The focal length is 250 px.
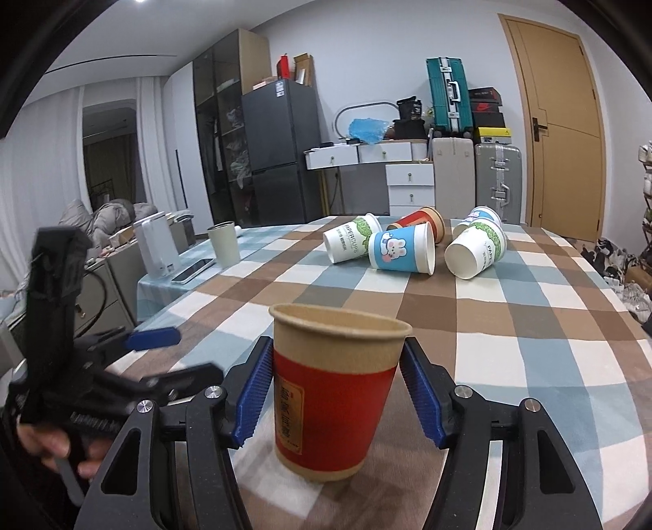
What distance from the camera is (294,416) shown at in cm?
9.7

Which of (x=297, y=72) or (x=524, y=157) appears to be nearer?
(x=524, y=157)

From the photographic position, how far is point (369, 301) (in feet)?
0.97

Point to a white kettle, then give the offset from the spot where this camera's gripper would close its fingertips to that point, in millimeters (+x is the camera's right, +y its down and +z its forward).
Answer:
(155,245), offset (-612, -161, 543)

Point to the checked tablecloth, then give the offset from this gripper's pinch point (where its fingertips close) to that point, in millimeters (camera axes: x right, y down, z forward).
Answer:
(530,326), offset (204, 11, 75)

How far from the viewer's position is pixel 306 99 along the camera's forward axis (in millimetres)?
1834

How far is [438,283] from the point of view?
0.31 metres

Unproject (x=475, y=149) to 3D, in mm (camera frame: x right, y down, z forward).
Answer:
(955, -915, 1354)

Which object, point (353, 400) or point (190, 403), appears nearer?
point (190, 403)

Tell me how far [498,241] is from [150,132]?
3664mm

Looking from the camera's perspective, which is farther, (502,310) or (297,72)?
(297,72)

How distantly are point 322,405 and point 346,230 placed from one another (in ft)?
1.06

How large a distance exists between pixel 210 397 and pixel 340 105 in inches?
99.26

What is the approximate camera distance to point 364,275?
1.175ft

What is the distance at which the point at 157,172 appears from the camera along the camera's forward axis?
2.37 meters

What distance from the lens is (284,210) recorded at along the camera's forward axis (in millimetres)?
2111

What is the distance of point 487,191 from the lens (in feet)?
4.69

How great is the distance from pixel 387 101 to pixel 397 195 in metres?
0.95

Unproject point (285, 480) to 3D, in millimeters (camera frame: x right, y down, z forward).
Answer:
(-32, 123, 117)
